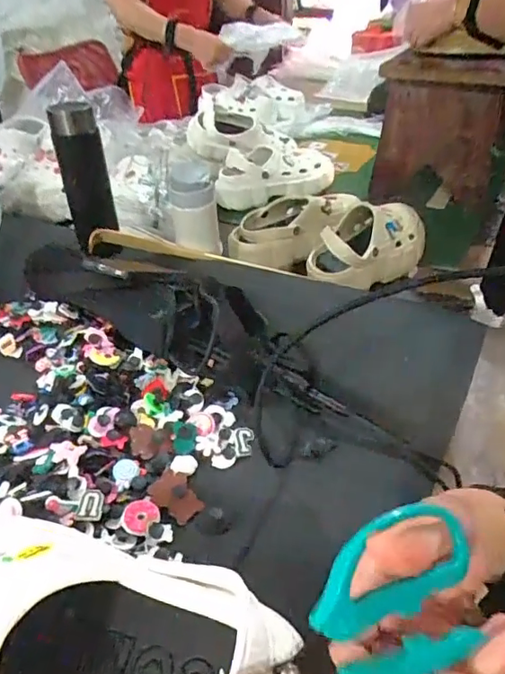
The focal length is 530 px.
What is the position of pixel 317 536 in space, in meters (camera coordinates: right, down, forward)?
(0.052, 0.160, 0.426)

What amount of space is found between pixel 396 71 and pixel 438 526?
0.935 m

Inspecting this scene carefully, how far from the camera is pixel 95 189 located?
31.37 inches

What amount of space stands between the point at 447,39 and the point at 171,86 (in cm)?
96.8

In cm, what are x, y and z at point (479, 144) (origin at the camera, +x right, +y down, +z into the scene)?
(48.0, -40.8, 112.1)

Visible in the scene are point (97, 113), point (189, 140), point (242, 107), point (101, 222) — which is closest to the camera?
point (101, 222)

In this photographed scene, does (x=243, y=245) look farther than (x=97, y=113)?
No

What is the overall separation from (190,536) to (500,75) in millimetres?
958

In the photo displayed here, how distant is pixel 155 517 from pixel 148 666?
0.148 meters

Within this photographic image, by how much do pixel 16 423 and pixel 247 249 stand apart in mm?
509

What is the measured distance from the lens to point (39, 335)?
621 mm

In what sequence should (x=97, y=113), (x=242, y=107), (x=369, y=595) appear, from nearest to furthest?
(x=369, y=595)
(x=97, y=113)
(x=242, y=107)

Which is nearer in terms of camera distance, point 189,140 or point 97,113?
point 97,113

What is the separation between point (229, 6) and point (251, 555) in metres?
1.812

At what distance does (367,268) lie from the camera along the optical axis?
0.851 metres

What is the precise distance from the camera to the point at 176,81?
1.624 meters

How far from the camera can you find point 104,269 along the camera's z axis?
595mm

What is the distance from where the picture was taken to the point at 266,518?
1.413ft

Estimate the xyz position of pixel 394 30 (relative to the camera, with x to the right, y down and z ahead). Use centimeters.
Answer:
(58.9, -127.6, 220.5)

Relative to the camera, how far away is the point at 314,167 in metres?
1.196

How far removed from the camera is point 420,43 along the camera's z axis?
972mm

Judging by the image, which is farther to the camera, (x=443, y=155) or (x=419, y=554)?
(x=443, y=155)

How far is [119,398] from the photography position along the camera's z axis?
1.700 ft
